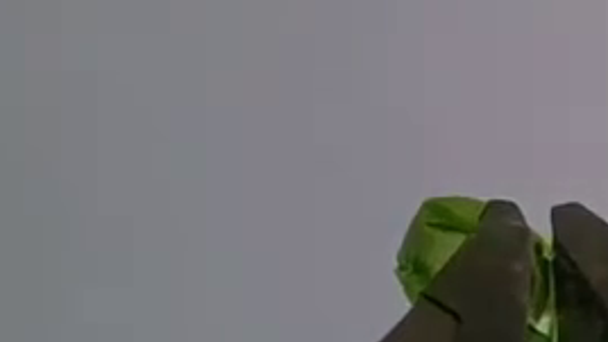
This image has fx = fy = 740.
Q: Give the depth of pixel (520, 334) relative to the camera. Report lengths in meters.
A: 0.066 meters
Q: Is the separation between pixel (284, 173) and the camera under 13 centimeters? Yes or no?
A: No
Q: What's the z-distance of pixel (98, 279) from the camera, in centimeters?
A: 34.8 centimeters
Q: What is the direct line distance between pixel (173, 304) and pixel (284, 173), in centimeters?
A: 7.4 centimeters
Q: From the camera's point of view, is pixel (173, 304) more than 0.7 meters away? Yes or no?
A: No
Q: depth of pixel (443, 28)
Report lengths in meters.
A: 0.322 meters
